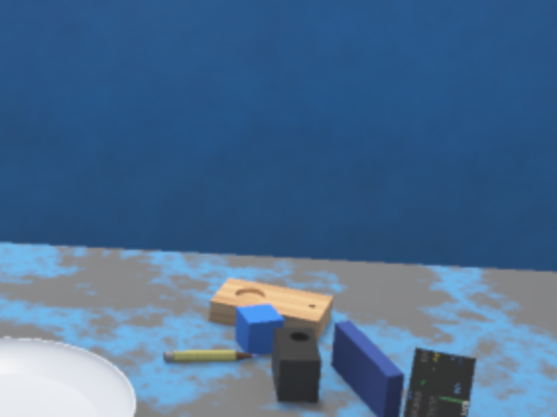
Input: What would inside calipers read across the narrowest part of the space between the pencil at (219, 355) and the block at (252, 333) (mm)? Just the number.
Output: 6
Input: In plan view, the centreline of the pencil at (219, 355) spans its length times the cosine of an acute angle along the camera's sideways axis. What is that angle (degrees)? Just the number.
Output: 9
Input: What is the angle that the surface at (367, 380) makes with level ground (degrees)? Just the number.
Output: 90
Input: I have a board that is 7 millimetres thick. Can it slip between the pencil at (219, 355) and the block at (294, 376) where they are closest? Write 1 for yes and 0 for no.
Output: 1
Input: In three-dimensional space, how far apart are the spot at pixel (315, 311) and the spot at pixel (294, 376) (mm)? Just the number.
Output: 134
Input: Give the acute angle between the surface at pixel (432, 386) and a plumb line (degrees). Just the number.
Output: 30
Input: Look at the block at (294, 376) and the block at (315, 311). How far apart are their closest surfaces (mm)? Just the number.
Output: 51
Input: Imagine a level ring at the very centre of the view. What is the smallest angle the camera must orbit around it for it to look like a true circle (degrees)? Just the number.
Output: 69
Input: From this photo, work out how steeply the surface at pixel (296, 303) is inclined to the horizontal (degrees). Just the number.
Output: 0
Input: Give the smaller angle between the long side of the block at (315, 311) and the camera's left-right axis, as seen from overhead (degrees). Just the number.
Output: 16
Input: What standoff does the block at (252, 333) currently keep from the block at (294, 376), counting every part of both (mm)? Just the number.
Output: 25
